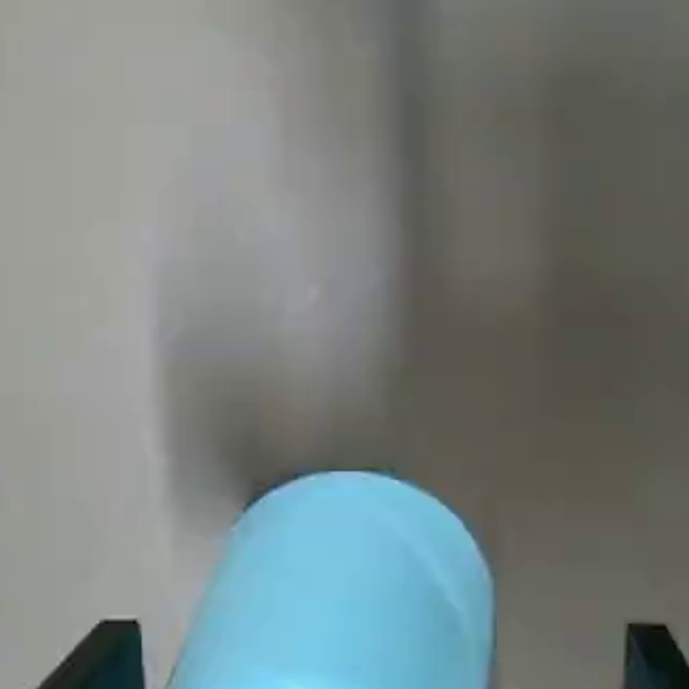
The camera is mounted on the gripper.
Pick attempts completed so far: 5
Give me the side offset to the blue cup seen at 320,685, measured from the fingertips. left by 0.9 centimetres
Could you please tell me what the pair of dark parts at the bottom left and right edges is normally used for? They are normally used for grasping and holding objects.
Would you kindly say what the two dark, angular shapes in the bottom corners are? The gripper's fingertips
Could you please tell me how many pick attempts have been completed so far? 5 pick attempts
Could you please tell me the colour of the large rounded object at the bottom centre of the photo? The large rounded object is light blue.
